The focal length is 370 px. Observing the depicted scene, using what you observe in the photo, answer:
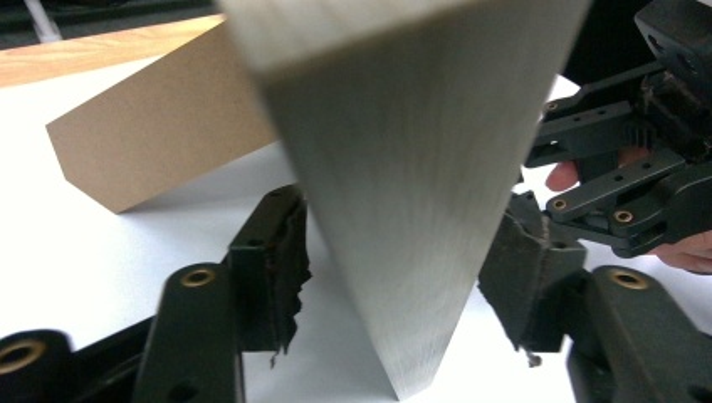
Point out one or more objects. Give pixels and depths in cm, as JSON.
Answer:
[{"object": "brown cardboard stand", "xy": [158, 133], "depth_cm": 17.7}]

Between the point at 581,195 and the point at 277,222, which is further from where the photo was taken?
the point at 581,195

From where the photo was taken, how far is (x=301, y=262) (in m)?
0.09

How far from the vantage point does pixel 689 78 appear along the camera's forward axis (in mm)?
132

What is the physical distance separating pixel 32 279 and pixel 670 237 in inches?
11.77

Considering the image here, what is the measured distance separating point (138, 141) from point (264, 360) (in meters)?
0.13

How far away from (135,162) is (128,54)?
0.785 feet

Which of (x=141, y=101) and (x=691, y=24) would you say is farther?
(x=141, y=101)

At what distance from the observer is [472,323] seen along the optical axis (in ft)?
0.71

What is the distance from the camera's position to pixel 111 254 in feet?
0.69

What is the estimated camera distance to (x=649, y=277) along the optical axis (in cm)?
7.0

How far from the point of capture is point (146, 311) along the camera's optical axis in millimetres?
193

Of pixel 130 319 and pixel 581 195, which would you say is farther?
pixel 130 319

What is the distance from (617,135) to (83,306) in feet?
0.91

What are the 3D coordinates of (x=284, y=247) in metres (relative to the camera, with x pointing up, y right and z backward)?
(-0.010, -0.016, -0.079)

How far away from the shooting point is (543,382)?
0.20 metres

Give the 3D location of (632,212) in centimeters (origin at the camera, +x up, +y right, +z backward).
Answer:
(-0.4, 10.3, -13.4)

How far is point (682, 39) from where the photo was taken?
0.12m
